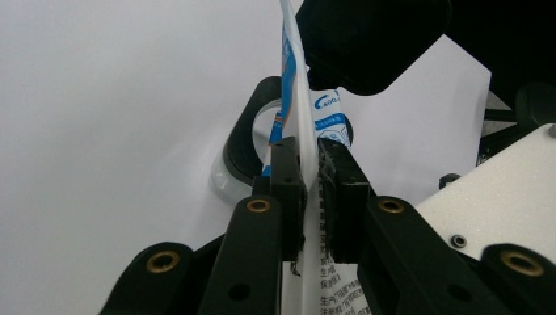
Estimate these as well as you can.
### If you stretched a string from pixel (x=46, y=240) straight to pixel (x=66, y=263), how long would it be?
Roughly 0.8 inches.

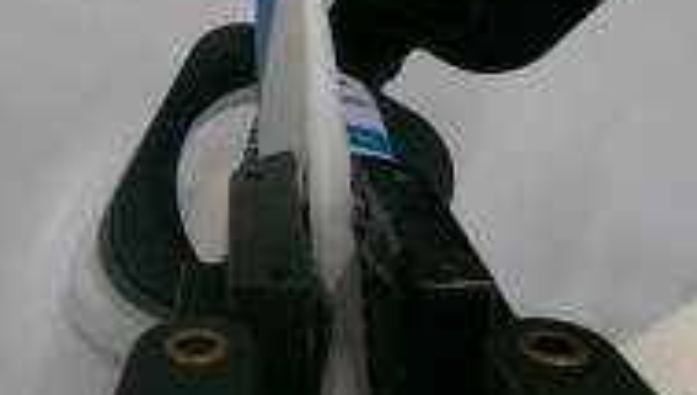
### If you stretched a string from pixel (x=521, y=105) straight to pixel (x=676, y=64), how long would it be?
Roughly 3.7 inches.

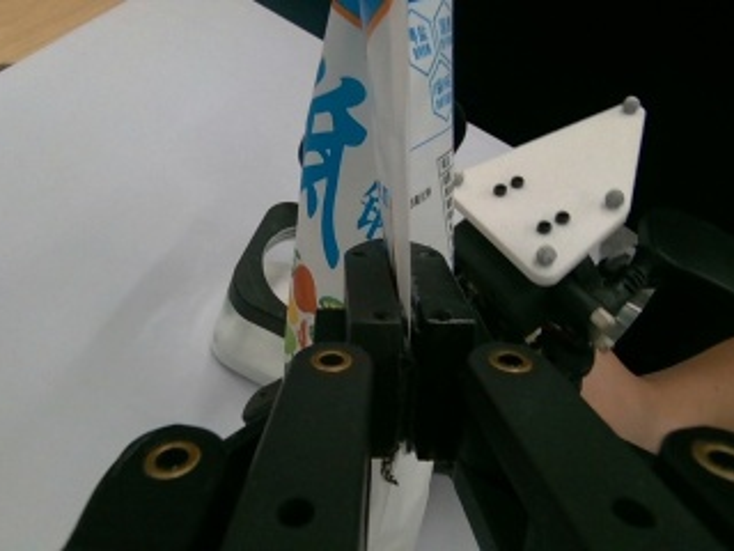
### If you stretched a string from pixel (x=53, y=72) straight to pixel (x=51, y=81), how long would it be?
Roughly 0.4 inches.

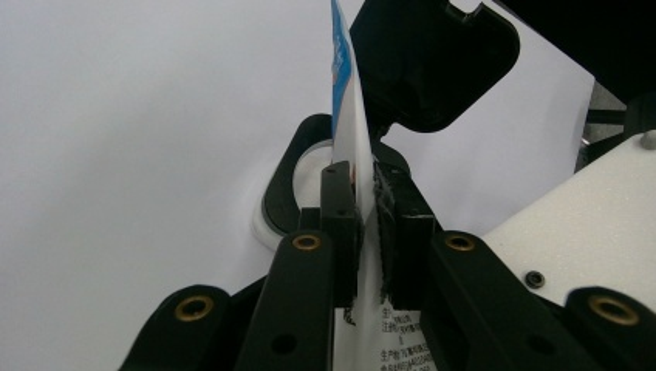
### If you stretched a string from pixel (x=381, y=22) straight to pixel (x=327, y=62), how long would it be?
Roughly 6.0 inches.

